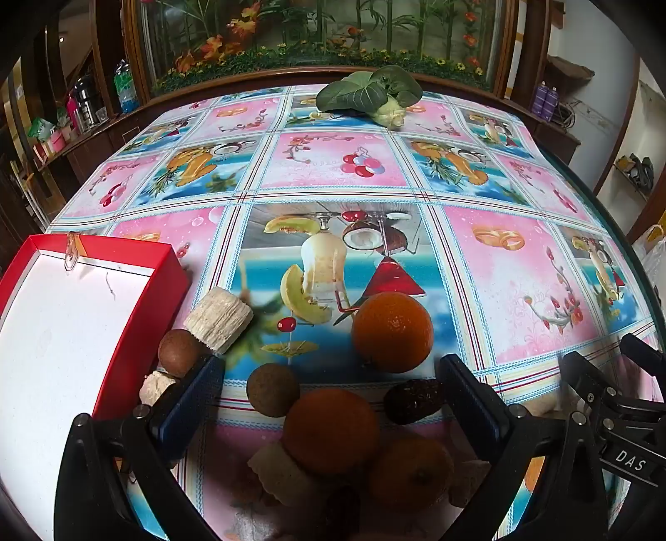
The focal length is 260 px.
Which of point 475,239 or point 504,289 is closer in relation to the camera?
point 504,289

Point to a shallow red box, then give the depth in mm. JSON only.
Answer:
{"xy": [124, 333], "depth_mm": 81}

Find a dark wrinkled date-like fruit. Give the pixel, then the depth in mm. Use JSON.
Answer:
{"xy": [414, 400], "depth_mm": 89}

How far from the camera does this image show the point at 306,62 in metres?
0.820

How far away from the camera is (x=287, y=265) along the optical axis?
14.7cm

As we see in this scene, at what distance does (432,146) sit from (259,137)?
20.5 centimetres

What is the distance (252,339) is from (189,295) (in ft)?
0.167

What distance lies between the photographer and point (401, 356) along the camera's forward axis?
9.1cm

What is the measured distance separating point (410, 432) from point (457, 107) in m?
0.487

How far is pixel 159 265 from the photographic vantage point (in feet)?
0.350

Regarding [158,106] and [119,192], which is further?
[158,106]

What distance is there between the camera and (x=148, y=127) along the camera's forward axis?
34.0 cm

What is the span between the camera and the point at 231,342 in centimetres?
11.0

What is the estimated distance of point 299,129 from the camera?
27.3cm

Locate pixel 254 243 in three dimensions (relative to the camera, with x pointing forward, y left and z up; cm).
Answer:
(15.7, 4.8, 2.4)

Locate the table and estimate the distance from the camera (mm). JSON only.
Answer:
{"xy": [519, 291], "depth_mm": 136}

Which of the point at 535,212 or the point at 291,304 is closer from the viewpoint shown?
the point at 291,304

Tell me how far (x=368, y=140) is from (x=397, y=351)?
0.803ft

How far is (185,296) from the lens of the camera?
0.437ft

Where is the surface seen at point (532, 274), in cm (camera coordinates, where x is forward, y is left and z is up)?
(14.5, -14.8, 0.6)
